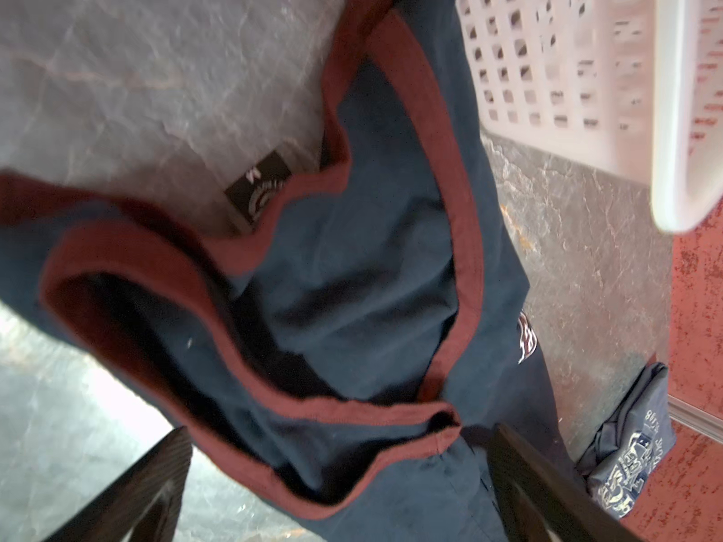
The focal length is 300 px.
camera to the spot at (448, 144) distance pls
The spot at (448, 144) sits about 169 mm away.
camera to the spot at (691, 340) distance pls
The spot at (691, 340) sits about 609 mm away.
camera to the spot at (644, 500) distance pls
The spot at (644, 500) sits about 722 mm away.
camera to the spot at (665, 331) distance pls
The spot at (665, 331) sits about 577 mm away.
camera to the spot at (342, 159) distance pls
The spot at (342, 159) sits about 150 mm away.
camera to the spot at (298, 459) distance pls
The spot at (298, 459) sits about 181 mm away.
